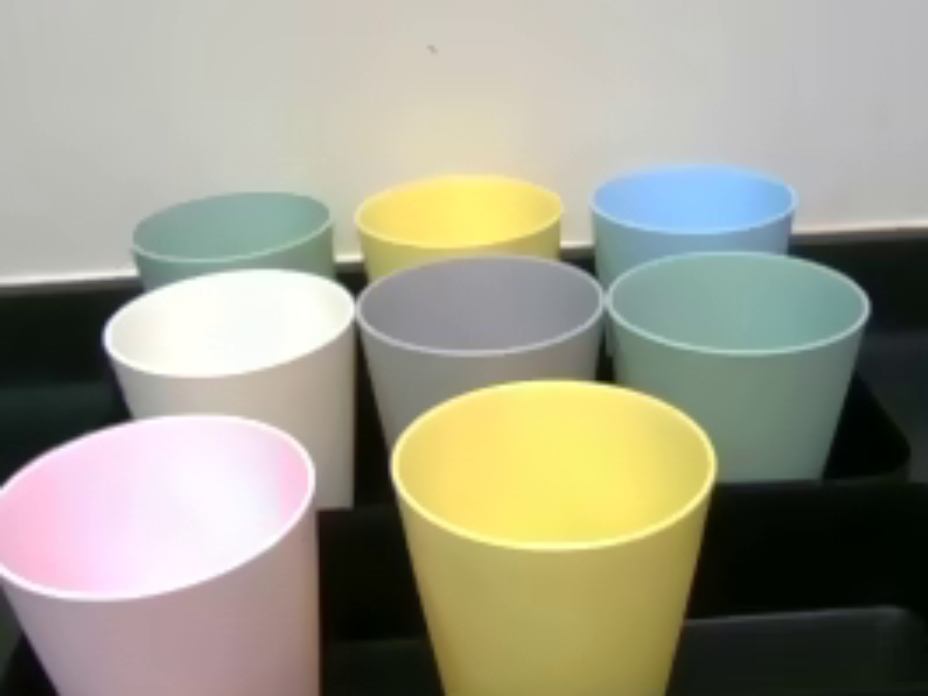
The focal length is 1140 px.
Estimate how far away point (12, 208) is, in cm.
48.6
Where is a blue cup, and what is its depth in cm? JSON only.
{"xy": [733, 197], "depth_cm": 43.7}
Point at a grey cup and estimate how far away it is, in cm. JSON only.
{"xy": [471, 320], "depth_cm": 37.7}
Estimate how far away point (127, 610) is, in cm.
23.7
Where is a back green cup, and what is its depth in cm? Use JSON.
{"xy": [733, 320], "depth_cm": 37.0}
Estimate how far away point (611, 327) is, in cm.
34.4
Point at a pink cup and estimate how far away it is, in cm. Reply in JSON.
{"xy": [148, 526], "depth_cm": 29.2}
